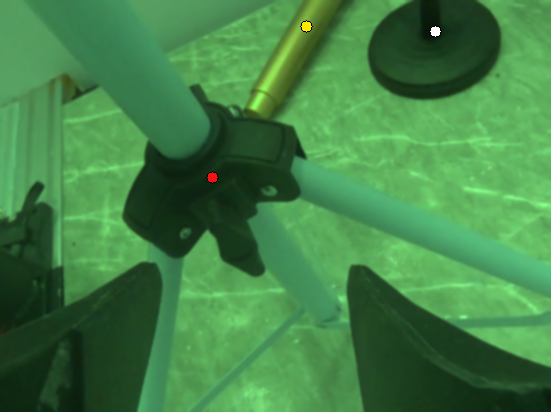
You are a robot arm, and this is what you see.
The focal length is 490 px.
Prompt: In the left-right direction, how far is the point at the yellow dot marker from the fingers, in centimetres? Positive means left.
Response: -4.0

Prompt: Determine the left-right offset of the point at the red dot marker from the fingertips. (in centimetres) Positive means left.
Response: 1.2

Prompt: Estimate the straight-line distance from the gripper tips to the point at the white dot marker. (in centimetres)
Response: 36.0

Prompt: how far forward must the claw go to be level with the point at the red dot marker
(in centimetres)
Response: 2.5

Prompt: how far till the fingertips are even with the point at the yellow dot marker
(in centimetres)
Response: 36.7

